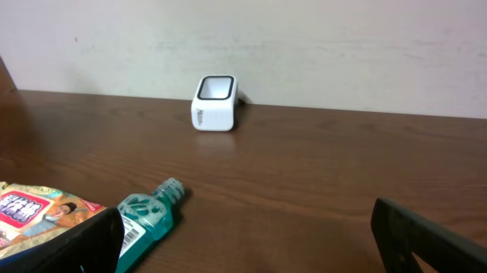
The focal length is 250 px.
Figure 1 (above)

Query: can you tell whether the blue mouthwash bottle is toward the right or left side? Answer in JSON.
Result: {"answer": "left"}
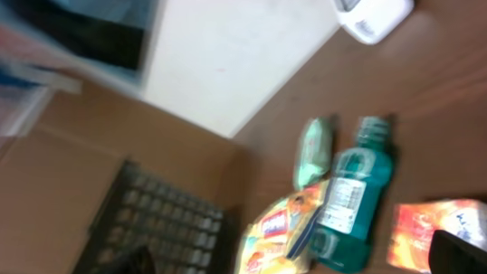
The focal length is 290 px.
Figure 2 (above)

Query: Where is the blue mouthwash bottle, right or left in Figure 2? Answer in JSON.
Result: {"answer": "right"}
